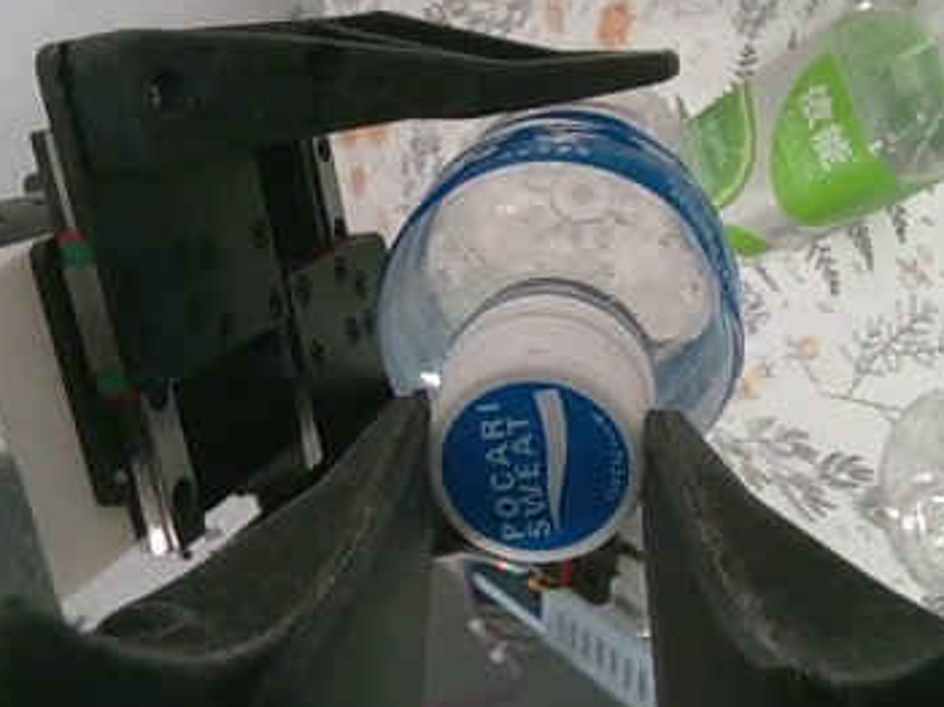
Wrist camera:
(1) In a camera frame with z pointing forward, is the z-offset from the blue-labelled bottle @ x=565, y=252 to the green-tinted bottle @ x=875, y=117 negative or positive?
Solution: positive
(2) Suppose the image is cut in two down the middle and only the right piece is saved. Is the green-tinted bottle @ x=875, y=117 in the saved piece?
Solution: yes
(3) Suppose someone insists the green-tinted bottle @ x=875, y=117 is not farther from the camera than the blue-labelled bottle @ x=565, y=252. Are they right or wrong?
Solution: wrong
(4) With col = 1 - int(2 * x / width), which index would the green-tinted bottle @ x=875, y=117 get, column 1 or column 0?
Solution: column 0
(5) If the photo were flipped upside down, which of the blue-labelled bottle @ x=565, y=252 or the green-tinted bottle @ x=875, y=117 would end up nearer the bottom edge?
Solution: the green-tinted bottle
